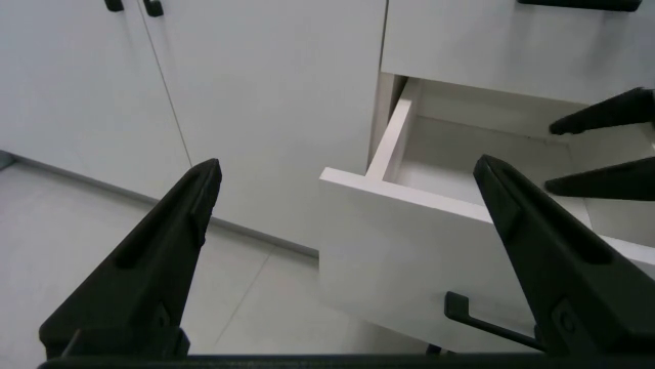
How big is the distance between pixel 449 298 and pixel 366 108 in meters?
0.28

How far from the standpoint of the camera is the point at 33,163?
3.334ft

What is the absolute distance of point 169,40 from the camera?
523mm

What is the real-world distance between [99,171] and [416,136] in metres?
0.77

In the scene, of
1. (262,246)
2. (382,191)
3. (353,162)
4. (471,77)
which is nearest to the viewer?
(382,191)

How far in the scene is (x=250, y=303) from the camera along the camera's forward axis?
2.337 feet

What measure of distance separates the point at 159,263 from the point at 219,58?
0.50m

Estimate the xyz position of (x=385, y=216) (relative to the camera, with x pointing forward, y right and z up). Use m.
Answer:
(0.280, 0.050, -0.023)

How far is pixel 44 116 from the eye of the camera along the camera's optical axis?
76.8 cm

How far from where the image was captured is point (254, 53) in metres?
0.49

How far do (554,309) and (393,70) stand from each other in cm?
39.9

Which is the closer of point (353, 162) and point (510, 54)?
point (510, 54)

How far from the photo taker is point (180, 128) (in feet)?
2.08

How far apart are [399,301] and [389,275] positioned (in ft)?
0.15

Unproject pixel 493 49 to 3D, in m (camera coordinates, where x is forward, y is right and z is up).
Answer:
(0.383, 0.196, 0.163)

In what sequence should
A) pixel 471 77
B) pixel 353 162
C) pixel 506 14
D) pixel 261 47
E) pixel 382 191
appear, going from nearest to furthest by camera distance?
1. pixel 382 191
2. pixel 506 14
3. pixel 471 77
4. pixel 261 47
5. pixel 353 162

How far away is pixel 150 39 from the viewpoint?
1.754ft

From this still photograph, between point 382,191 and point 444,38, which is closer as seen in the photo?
point 382,191

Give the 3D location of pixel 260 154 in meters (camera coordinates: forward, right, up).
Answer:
(0.604, -0.120, 0.064)

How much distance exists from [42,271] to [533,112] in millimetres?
1118

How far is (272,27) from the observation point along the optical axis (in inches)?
17.86

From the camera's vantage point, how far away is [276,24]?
17.72 inches

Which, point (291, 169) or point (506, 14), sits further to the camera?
point (291, 169)
